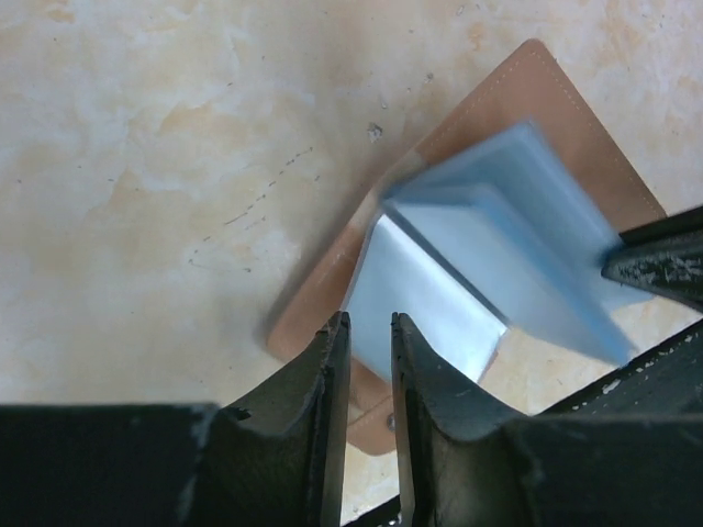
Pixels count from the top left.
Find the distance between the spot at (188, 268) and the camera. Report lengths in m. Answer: 0.175 m
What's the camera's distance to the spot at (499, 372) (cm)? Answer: 24.7 cm
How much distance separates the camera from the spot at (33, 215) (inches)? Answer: 6.0 in
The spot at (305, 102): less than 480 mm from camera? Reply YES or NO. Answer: YES
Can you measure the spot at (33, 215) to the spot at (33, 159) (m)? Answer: 0.018 m
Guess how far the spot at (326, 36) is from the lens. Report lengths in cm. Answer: 20.1 cm
